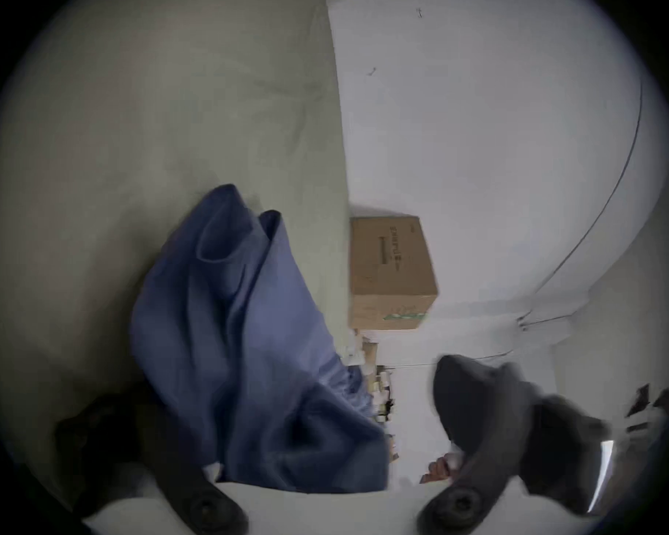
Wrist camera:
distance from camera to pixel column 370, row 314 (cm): 123.6
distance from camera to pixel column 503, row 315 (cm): 248.4
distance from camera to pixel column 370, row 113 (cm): 82.6
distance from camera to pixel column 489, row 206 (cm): 117.4
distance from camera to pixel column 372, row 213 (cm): 138.7
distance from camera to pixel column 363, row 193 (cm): 125.3
